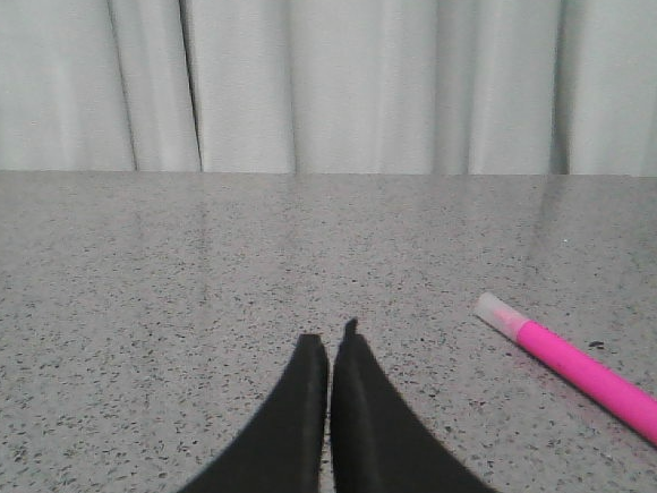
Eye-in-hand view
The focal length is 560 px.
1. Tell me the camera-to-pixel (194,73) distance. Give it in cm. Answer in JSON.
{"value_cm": 57.2}
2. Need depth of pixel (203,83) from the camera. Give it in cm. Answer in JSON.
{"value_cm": 57.3}
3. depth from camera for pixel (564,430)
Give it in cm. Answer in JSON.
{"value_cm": 25.3}
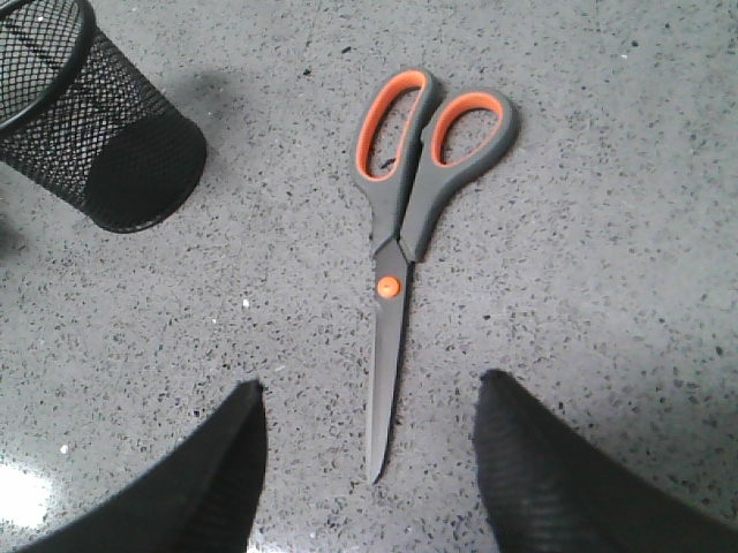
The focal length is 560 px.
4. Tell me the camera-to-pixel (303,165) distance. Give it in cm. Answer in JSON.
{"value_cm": 30.6}
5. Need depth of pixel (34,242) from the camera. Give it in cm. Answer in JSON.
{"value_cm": 34.5}
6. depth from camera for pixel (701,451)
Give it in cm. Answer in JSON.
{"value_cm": 19.5}
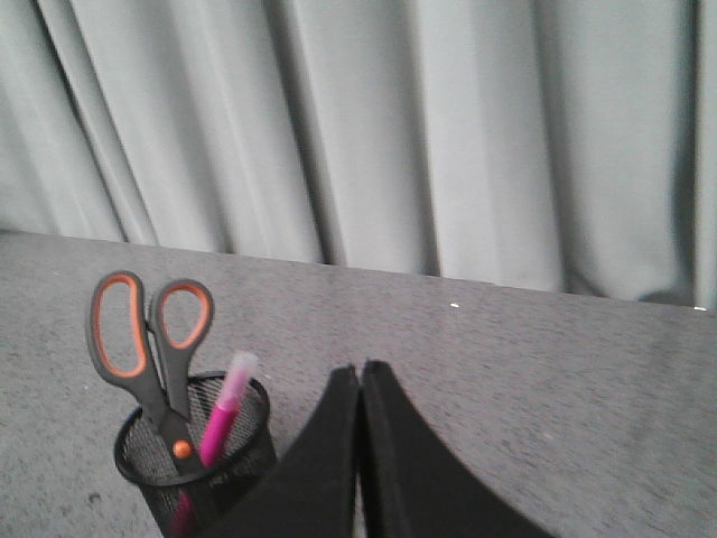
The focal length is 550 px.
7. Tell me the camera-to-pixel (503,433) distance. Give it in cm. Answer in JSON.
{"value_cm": 40.3}
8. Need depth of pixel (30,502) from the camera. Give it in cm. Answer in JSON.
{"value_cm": 40.5}
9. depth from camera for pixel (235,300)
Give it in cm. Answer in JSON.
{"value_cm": 62.1}
